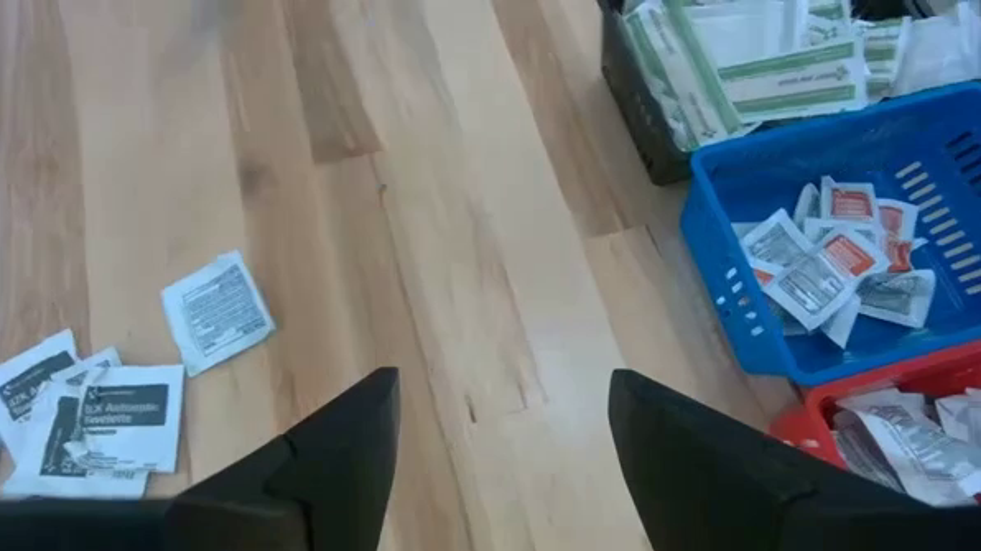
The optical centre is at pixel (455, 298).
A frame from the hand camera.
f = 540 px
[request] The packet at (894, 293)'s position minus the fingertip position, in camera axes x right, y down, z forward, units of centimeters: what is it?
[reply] 21.2, -2.1, 15.8
